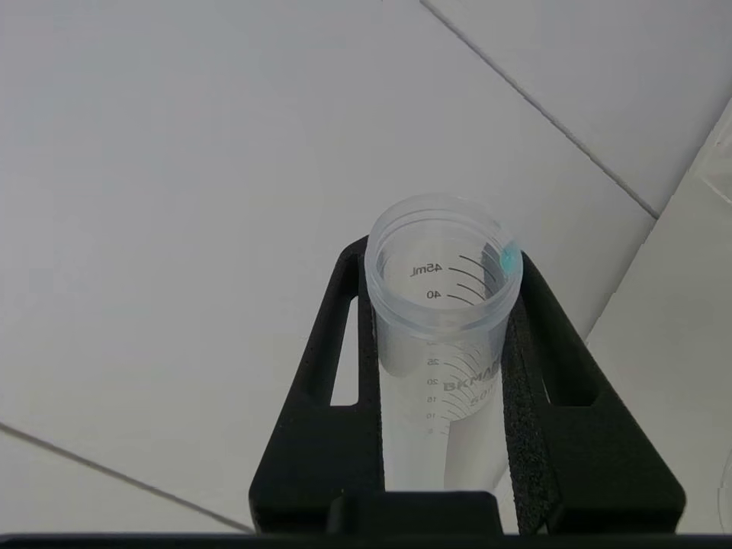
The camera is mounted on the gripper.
* **the spot at [165, 30] camera distance:** 309 mm
* **the spot at [227, 277] ↔ the spot at [86, 56] distance:** 157 mm
* **depth offset the spot at [705, 95] relative to the spot at [227, 277]:** 87 mm
* **depth of the spot at [86, 56]:** 300 mm
* **d(the spot at [705, 95], the spot at [543, 223]):** 204 mm
* **depth reading for the spot at [418, 184]:** 371 mm
* **the spot at [543, 223] or the spot at [600, 514] farther away:** The spot at [543, 223]
